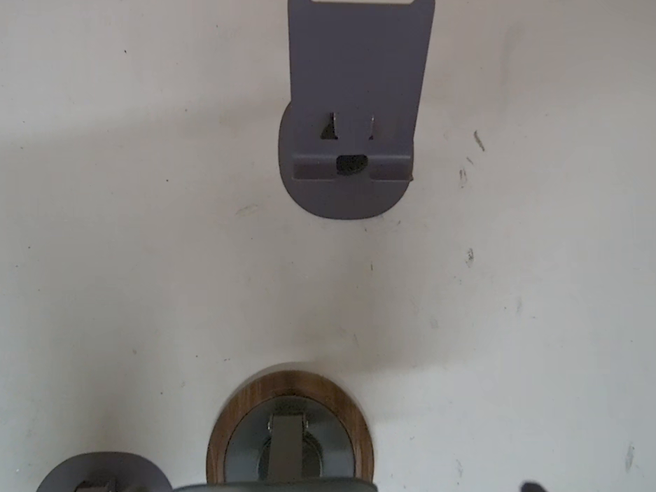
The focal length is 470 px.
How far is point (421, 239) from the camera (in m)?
0.281
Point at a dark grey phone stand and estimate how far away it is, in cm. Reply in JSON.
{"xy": [358, 33], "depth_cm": 18.7}
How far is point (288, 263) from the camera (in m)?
0.277
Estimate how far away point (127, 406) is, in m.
0.266
